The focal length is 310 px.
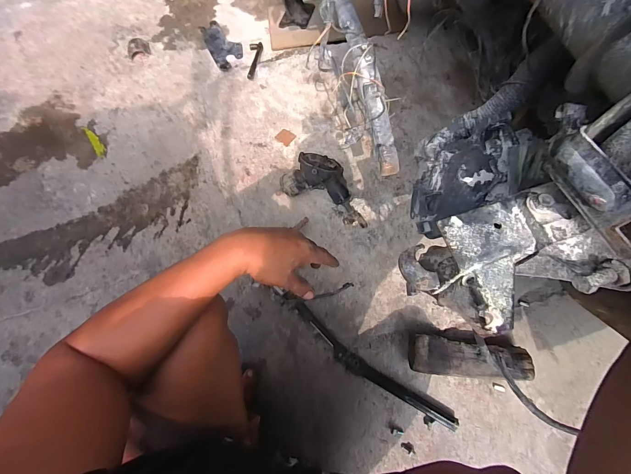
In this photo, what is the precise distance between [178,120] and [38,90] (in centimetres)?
55.5

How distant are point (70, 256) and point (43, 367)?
0.729m

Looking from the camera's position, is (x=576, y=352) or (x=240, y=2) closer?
(x=576, y=352)

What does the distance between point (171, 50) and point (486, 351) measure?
1405mm

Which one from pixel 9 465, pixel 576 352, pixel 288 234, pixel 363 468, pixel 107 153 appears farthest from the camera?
pixel 107 153

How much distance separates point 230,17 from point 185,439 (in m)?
1.455

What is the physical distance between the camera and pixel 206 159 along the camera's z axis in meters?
0.991

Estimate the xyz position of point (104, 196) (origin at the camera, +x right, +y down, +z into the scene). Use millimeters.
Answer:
(-653, -124, 950)

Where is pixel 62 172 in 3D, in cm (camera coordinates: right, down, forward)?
(-82.0, -20.7, 99.6)

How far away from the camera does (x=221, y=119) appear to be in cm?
100.1

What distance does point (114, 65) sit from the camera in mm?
1172

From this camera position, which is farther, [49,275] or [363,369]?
[49,275]

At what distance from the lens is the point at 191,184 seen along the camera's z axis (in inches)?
37.75

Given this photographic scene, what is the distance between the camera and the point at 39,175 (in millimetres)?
989

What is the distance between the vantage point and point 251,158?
36.91 inches

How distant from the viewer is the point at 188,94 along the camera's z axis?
1093 millimetres

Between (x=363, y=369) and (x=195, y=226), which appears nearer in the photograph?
(x=363, y=369)

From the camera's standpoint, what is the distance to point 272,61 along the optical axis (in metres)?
1.122

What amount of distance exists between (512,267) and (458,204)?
157mm

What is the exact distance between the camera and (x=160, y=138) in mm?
1027

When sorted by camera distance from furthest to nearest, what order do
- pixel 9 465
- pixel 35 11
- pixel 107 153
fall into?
pixel 35 11
pixel 107 153
pixel 9 465

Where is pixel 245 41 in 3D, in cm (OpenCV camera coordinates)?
(-27.4, -76.0, 119.8)

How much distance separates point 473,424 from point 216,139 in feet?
3.410
